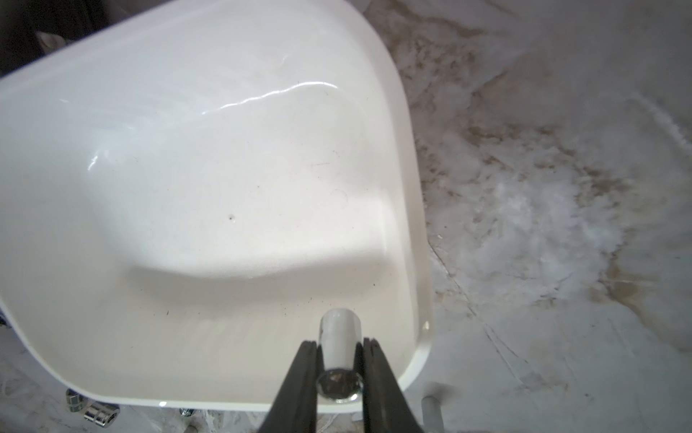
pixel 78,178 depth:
17.4 centimeters
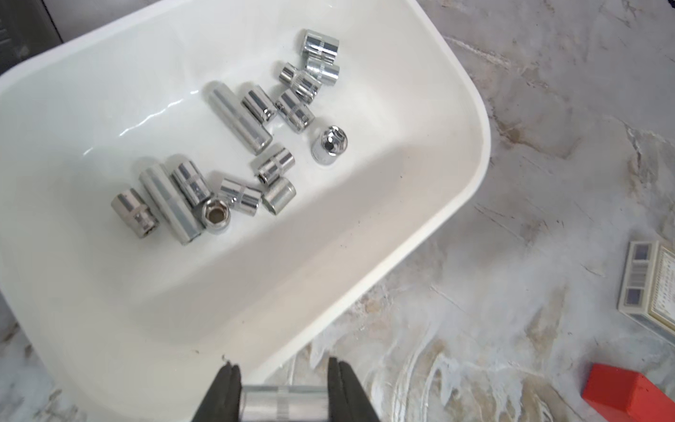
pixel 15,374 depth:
14.8 centimeters
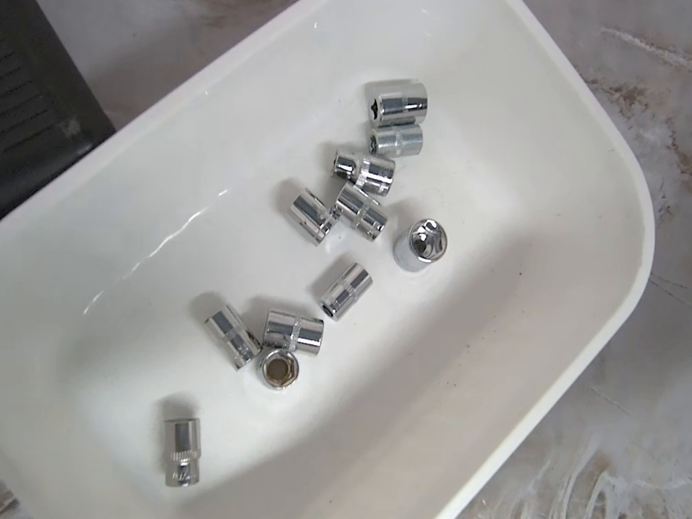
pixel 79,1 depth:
22.7 centimeters
